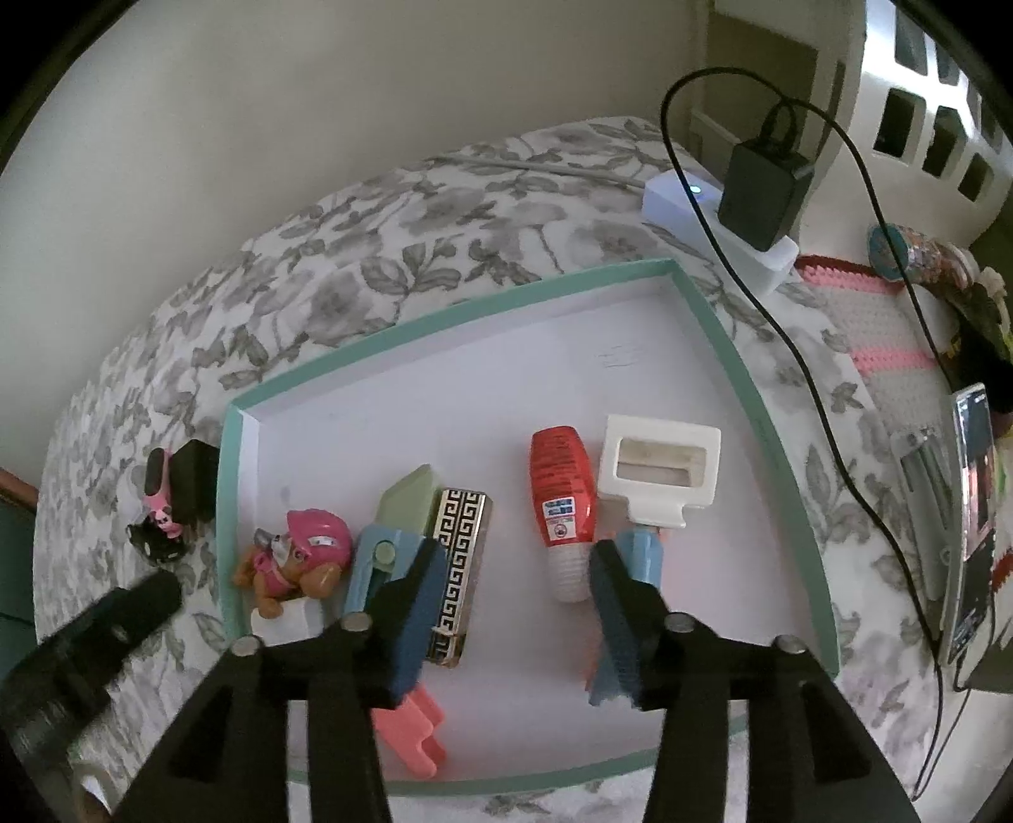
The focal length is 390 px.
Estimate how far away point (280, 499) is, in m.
0.206
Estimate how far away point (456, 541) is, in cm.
16.5
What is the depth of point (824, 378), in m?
0.180
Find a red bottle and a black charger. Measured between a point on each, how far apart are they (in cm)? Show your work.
Red bottle: pixel (564, 498), depth ≈ 15.9 cm
Black charger: pixel (768, 178), depth ≈ 14.1 cm
Difference across the image ≈ 20.5 cm
Depth difference = 15.9 − 14.1 = 1.8 cm
Distance = √(difference across the image² + depth difference²) = √(20.5² + 1.8²) = 20.6 cm
